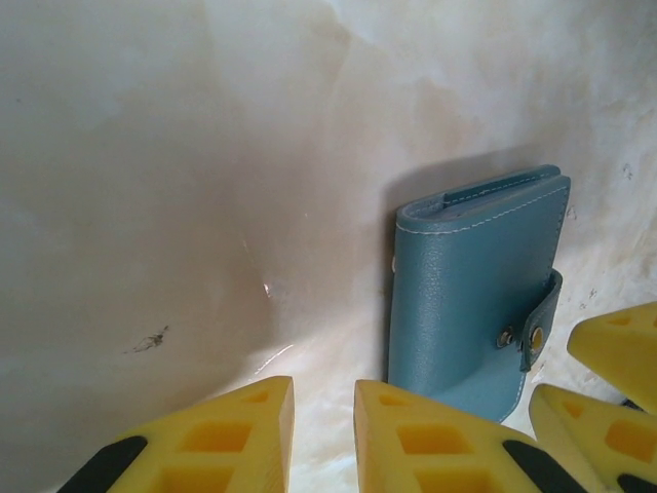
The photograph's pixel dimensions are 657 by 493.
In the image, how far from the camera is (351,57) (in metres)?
0.09

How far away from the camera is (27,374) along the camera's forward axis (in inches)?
2.77

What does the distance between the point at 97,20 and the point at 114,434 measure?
7.8 cm

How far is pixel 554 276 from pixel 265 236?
0.12 meters

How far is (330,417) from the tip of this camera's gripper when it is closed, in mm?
36

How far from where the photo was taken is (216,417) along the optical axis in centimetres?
7.1

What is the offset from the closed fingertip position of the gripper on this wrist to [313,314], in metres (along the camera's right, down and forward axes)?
(-0.003, -0.017, 0.013)

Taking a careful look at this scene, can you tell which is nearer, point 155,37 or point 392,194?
point 155,37

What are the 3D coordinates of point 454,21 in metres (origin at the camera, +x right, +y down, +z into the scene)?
(0.033, -0.058, 0.101)

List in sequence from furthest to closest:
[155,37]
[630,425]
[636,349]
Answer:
1. [636,349]
2. [630,425]
3. [155,37]

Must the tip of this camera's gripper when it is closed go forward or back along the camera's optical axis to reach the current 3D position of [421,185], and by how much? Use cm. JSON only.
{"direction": "forward", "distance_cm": 2.0}

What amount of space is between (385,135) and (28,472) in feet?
0.34

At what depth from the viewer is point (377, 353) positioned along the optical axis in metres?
0.13

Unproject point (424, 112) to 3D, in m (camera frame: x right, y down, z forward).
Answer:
(0.027, -0.036, 0.105)

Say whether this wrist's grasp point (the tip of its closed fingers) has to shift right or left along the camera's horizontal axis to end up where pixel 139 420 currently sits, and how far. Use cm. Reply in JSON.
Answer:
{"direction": "left", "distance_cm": 4.0}

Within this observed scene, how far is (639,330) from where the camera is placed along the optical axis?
0.419ft

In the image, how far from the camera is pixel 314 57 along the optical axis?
82 millimetres

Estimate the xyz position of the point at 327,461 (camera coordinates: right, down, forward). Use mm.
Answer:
(2, 70, 133)

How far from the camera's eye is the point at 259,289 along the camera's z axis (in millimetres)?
93

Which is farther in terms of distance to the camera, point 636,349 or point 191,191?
point 636,349

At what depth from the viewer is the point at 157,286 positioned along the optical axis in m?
0.08

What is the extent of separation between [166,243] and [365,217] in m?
0.05

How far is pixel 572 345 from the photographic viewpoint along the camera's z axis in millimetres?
147

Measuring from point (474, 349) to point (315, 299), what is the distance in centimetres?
6.0

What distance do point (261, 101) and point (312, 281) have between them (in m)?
0.04

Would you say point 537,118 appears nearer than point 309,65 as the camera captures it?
No

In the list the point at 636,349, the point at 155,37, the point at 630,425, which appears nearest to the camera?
the point at 155,37
